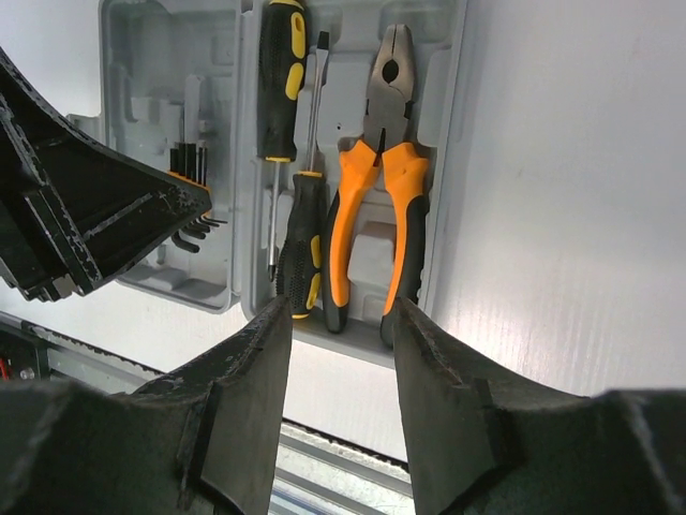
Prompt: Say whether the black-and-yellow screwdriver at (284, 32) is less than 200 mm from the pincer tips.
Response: yes

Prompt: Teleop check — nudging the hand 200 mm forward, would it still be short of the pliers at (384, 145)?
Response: no

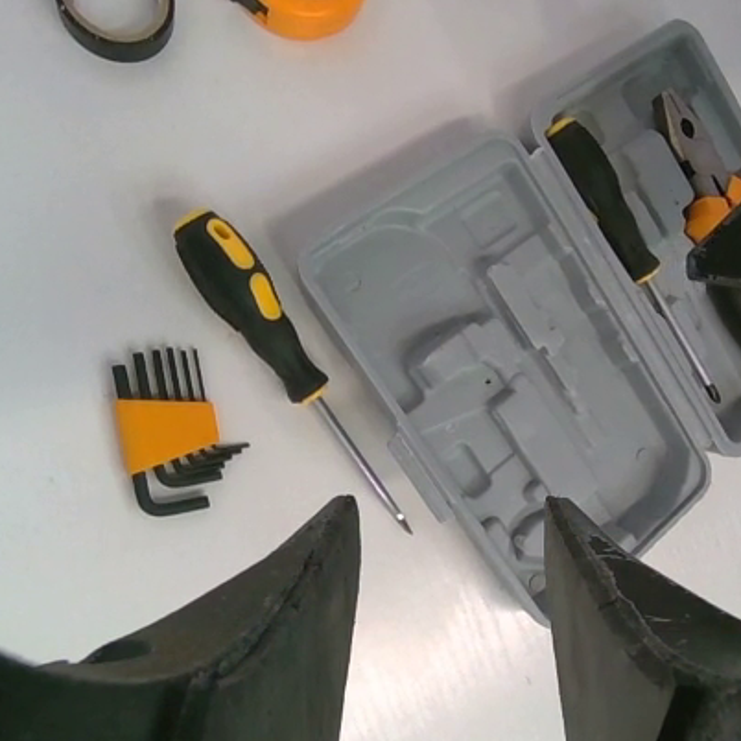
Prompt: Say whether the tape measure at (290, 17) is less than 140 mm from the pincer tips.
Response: no

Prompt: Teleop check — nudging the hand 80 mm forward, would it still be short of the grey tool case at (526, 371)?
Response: yes

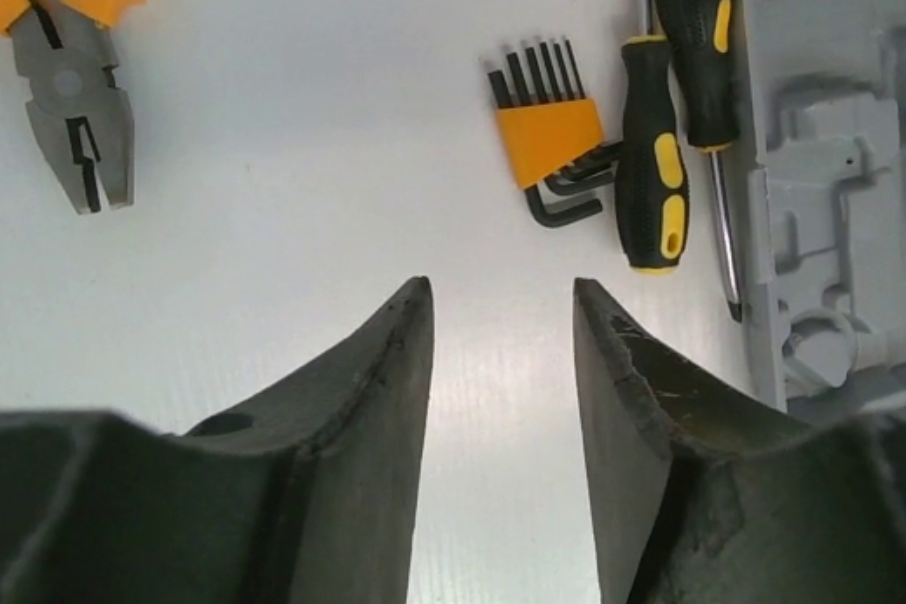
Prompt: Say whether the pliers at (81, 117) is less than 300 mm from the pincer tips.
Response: yes

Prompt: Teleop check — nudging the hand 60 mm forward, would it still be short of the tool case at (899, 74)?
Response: yes

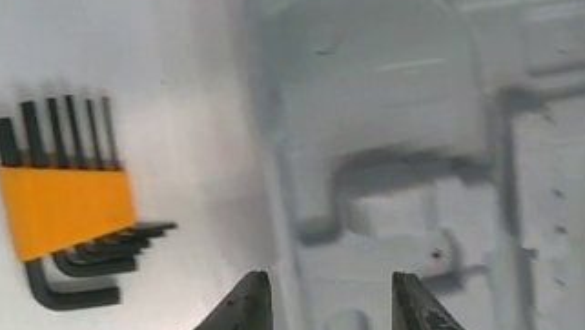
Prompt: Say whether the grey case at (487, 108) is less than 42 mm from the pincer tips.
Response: no

